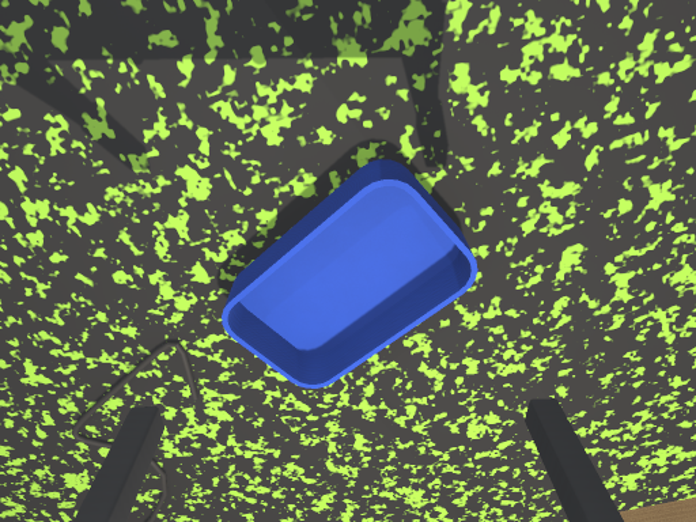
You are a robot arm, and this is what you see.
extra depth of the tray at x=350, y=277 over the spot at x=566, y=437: 124 mm
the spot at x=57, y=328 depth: 262 mm
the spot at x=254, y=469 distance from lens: 328 mm
